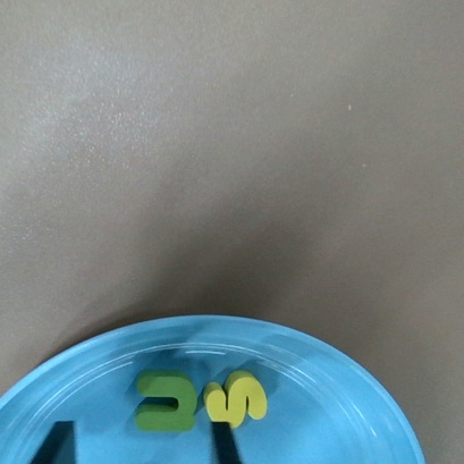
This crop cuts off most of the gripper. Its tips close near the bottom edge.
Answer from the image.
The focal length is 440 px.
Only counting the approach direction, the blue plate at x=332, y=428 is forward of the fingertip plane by 20 mm.
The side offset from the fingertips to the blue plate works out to 79 mm to the right.
